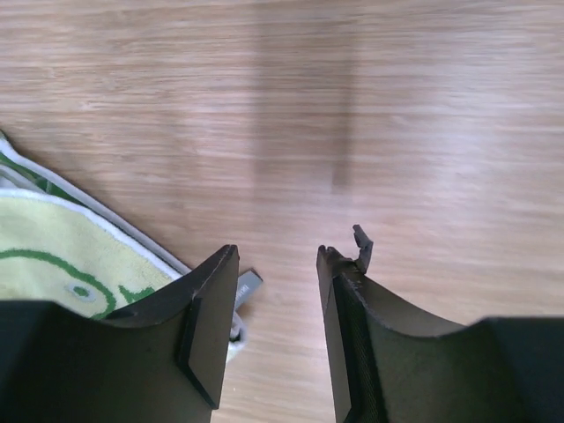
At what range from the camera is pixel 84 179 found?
0.20 metres

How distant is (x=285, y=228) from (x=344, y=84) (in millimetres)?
82

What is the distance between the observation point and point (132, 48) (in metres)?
0.16

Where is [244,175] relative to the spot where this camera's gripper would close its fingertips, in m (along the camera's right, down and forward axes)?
(-0.017, -0.036, 0.030)

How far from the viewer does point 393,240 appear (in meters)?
0.18

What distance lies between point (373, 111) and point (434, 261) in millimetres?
87

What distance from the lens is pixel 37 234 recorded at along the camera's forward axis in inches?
8.95

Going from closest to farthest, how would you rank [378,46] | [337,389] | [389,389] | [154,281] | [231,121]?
1. [389,389]
2. [337,389]
3. [378,46]
4. [231,121]
5. [154,281]

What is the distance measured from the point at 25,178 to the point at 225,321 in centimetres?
17.0

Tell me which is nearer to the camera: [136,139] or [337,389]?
[337,389]

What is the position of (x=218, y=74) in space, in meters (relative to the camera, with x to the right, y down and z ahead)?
(-0.029, -0.062, 0.156)

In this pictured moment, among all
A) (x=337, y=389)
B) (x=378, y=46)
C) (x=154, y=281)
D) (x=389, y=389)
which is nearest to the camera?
(x=389, y=389)

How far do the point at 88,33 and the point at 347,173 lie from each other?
0.452ft

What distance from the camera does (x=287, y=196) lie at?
0.18 metres

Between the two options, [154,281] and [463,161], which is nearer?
[463,161]

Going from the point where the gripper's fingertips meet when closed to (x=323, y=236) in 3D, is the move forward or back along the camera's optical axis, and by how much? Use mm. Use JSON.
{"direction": "forward", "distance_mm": 39}

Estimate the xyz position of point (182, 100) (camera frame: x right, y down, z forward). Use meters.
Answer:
(-0.048, -0.054, 0.166)

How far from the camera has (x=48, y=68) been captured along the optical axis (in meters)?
0.17

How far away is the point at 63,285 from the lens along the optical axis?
25.0 centimetres

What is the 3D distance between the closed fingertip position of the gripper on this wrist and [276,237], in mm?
46

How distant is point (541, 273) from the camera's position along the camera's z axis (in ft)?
0.57

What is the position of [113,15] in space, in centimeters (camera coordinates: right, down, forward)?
(-7.6, -8.7, 15.2)

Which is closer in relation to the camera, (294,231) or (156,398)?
(156,398)

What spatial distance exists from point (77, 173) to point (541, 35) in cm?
23.3

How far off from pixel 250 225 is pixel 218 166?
1.49 inches

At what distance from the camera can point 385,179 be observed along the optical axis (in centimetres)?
16.5

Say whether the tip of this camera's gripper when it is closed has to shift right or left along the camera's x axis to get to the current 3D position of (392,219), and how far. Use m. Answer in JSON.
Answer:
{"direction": "right", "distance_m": 0.058}
